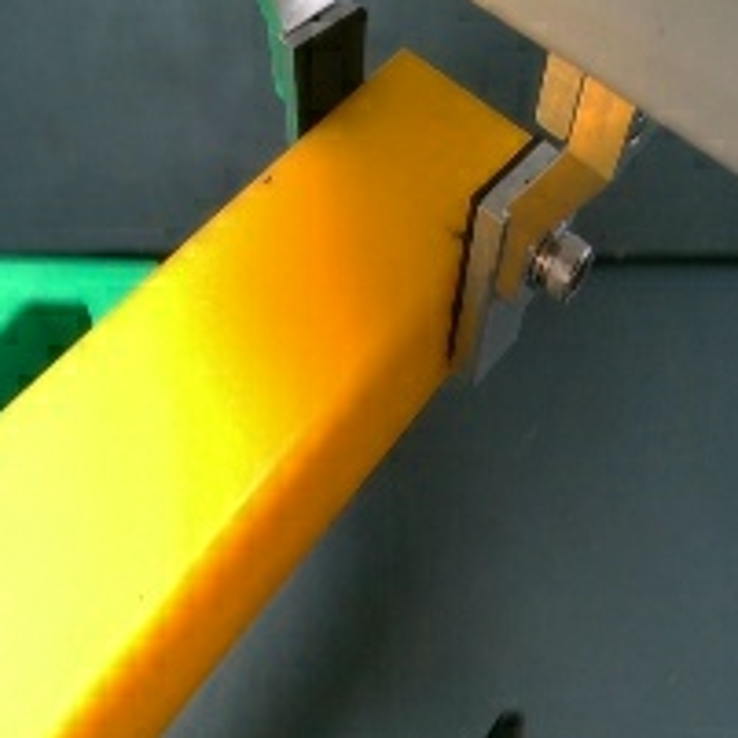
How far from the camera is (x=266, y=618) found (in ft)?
0.81

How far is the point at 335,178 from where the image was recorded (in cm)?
12.8

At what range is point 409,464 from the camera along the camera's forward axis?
11.17 inches

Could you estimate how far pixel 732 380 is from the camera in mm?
311

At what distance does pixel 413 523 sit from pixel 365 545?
0.94 inches

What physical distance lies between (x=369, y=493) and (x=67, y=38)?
25.4 centimetres

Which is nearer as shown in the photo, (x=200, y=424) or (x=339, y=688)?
(x=200, y=424)

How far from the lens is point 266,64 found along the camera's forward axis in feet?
1.06

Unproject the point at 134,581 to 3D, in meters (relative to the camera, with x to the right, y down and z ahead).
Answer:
(-0.038, 0.026, 0.091)

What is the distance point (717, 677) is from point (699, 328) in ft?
0.49

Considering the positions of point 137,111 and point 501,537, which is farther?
point 137,111

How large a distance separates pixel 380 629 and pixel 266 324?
0.16m

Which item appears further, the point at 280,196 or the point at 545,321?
the point at 545,321

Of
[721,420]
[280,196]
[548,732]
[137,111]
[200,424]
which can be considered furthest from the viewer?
[137,111]

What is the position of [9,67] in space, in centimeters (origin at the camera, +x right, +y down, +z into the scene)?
(-20.4, -12.8, 32.1)

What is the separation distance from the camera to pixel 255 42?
322 mm

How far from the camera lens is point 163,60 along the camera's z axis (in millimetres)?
322

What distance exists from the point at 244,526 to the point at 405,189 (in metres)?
0.07

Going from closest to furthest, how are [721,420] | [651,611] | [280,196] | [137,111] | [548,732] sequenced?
1. [280,196]
2. [548,732]
3. [651,611]
4. [721,420]
5. [137,111]

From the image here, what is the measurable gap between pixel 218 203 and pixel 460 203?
24.2 cm

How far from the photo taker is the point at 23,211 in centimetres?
33.5

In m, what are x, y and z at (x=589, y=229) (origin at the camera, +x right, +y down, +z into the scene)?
(0.130, -0.062, 0.340)

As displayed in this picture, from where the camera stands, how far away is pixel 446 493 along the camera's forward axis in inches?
10.90
